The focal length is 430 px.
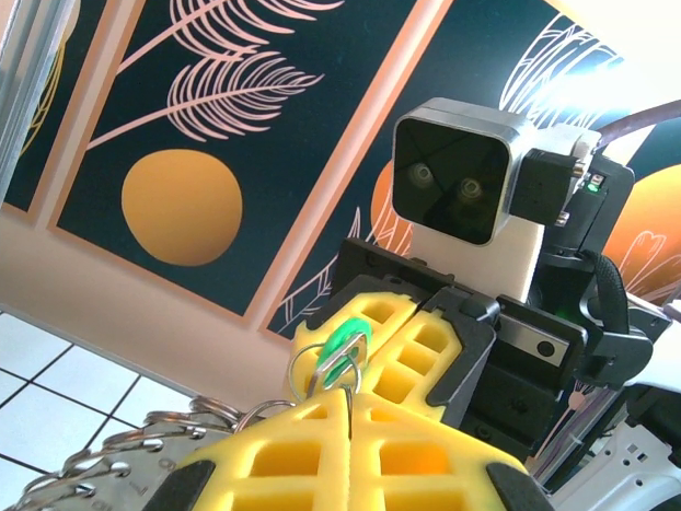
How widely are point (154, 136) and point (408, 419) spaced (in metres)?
0.633

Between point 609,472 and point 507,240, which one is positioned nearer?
point 507,240

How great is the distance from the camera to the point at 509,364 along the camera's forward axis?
166 millimetres

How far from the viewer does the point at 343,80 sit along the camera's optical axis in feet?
1.959

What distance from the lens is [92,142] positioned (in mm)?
610

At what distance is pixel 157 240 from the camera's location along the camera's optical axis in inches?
25.77

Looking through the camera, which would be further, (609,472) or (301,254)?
(301,254)

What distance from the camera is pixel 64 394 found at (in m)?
0.520

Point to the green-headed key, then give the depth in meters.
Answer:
(343,348), 0.111 meters

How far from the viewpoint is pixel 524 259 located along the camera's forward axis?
16.3 cm

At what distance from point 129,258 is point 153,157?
0.162m

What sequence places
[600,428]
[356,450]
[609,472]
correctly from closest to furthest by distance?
[356,450], [609,472], [600,428]

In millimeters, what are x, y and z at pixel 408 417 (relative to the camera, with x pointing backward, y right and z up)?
(-78, 12, -29)

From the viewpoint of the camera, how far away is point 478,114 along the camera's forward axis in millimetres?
143

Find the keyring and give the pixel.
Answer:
(152,437)

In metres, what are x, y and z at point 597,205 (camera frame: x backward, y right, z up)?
(-0.214, 0.128, 0.025)

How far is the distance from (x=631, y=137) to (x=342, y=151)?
0.427 m

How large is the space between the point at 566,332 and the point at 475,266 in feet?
0.133

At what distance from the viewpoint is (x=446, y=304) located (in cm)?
15.0
